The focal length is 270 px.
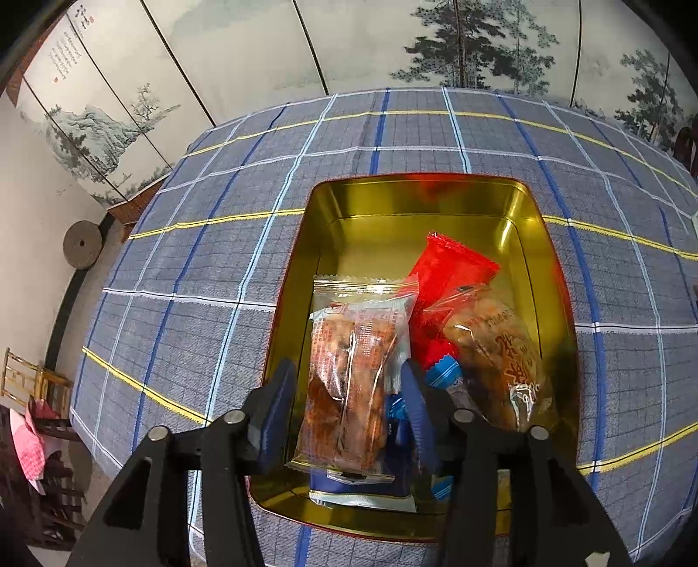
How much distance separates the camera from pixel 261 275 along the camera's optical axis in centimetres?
24.1

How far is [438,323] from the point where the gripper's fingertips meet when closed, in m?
0.054

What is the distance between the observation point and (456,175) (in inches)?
7.10

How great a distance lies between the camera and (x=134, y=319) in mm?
265

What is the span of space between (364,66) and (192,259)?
882mm

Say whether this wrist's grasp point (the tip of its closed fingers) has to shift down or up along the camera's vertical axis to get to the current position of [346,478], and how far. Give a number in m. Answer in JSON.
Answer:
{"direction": "down", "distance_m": 0.057}

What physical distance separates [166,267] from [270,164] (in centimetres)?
19.8

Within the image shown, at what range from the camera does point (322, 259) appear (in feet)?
0.728

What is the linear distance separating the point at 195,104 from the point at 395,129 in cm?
102.3

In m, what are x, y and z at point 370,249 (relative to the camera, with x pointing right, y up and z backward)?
(0.019, 0.040, -0.226)

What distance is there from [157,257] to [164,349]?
0.153 metres

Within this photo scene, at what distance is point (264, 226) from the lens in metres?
0.273

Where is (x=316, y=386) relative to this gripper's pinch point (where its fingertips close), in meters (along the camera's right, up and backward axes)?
(-0.015, -0.008, 0.008)

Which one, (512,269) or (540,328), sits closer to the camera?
(540,328)

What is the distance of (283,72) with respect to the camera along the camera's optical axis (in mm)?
706

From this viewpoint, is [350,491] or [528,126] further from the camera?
[528,126]

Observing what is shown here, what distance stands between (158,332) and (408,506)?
28.9 cm

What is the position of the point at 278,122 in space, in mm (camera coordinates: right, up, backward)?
(-128, 320, -407)

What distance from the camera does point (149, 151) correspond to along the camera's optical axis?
1007mm

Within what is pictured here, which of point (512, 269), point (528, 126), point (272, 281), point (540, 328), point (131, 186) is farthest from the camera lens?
point (131, 186)

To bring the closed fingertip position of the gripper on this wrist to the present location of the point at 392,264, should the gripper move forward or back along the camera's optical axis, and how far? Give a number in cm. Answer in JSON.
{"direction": "forward", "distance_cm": 8.4}

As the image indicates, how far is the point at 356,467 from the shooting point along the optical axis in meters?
0.103

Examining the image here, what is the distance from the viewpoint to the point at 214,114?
2.739 ft

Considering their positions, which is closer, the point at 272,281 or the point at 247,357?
the point at 247,357

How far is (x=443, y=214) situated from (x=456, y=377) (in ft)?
0.512

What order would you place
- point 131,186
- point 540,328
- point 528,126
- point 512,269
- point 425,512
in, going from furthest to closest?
point 131,186 > point 528,126 > point 512,269 > point 540,328 > point 425,512

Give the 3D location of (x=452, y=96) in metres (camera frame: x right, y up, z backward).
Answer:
(0.179, 0.343, -0.341)
